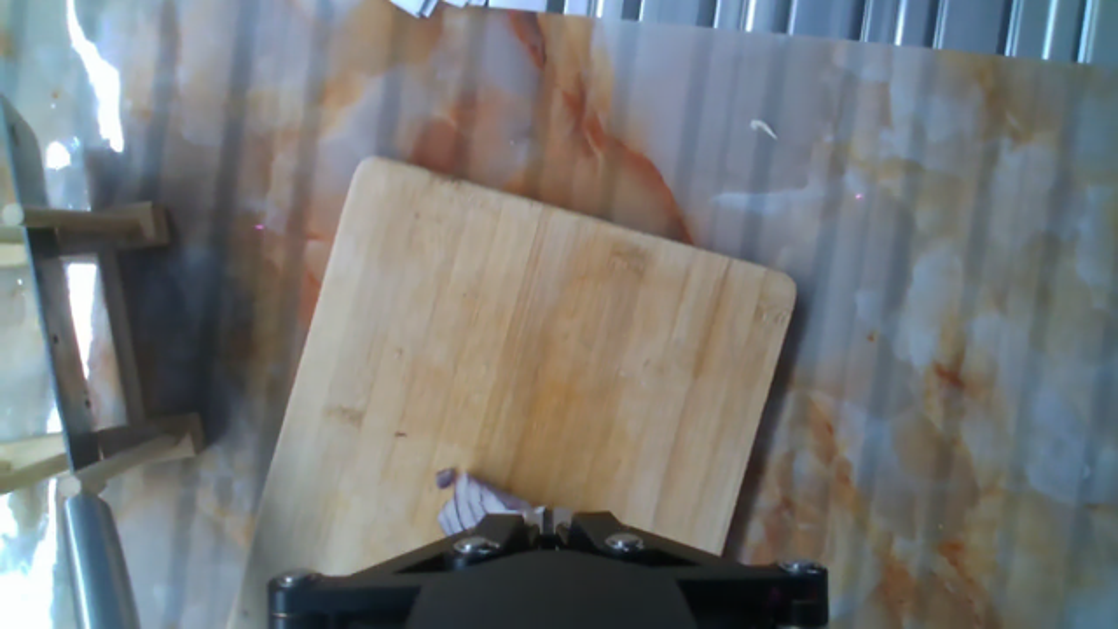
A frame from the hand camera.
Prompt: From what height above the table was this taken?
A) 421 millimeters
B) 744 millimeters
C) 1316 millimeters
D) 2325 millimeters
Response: A

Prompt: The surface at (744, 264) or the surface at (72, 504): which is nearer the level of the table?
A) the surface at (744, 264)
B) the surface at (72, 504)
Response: A

